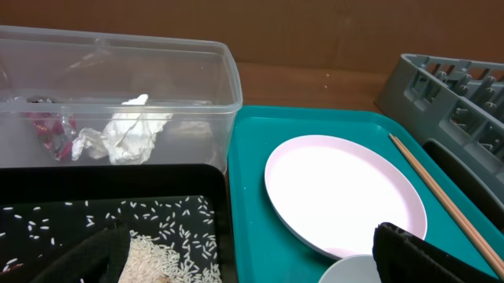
the black tray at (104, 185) offset from the gripper tips along pointing direction:
13.9 centimetres
sideways alignment to the white tissue:
12.9 centimetres to the left
tool tip to the round plate at (339, 189):
25.2 centimetres
the black tray lateral position vs fingertips:
14.9 centimetres to the left
